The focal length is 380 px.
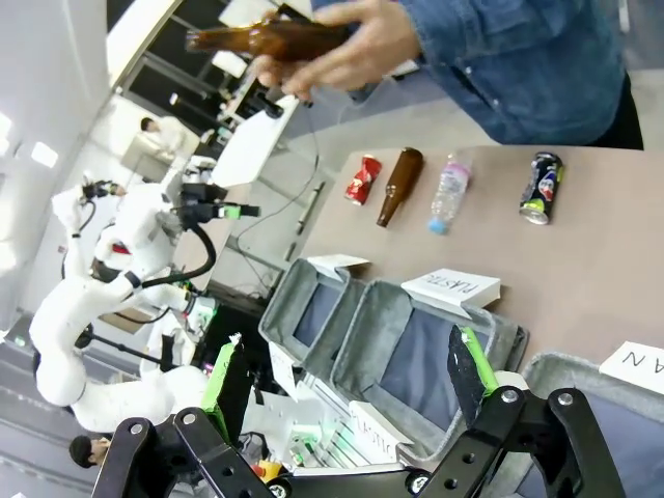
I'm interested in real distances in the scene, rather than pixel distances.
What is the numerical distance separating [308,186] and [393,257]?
233.1cm

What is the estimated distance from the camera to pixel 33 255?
4.073 meters

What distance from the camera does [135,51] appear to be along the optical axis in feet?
14.311

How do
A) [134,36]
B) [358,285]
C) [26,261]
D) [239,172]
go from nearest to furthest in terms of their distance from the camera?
[358,285] < [239,172] < [26,261] < [134,36]

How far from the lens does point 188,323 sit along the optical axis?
193.2 cm

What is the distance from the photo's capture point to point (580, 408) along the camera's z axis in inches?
3.29

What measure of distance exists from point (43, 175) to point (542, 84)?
4676 mm

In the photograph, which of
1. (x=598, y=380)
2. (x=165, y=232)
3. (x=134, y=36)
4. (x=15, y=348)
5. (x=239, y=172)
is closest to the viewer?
(x=598, y=380)

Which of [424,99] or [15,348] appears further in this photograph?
[15,348]

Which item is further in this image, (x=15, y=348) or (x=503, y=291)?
(x=15, y=348)

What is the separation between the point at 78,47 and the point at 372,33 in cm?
378.1

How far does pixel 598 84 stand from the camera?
464mm

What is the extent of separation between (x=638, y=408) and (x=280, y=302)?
0.822 metres

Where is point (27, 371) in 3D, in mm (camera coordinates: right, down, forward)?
(-3660, 1380, 3333)

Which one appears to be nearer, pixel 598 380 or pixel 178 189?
pixel 598 380

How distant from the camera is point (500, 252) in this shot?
1.941 feet

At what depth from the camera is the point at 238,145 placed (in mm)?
2330

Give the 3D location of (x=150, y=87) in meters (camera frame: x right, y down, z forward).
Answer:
(-2.732, -2.546, 4.859)

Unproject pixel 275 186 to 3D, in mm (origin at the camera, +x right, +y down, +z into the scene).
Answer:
(-462, -571, 3007)

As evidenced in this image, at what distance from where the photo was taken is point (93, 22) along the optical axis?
256.5 centimetres

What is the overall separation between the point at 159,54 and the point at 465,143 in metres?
5.040

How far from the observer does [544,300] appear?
495 mm

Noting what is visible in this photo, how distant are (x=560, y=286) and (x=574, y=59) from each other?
345 mm
